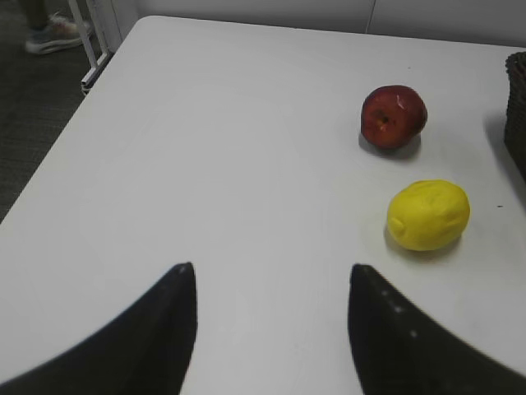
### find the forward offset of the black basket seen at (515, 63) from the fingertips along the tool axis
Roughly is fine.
34 cm

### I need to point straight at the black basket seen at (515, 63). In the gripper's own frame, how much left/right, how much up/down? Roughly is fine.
right 26 cm, up 4 cm

